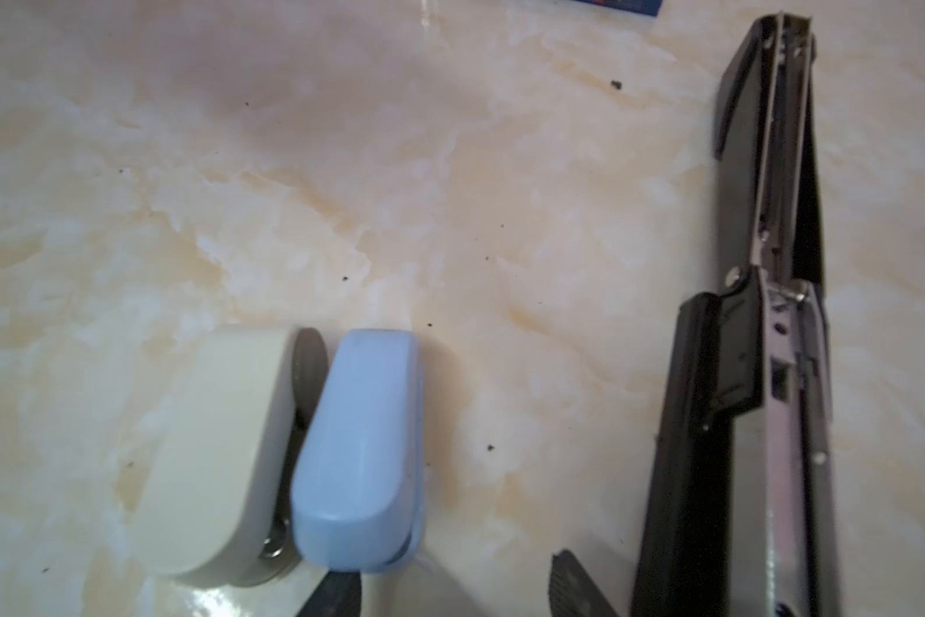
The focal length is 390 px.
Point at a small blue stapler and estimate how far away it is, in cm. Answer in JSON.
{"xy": [364, 448], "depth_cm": 8.7}
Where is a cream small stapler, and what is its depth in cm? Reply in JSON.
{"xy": [225, 448], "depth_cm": 8.6}
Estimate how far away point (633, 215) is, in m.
0.162
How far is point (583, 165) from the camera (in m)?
0.173
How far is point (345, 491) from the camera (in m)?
0.081
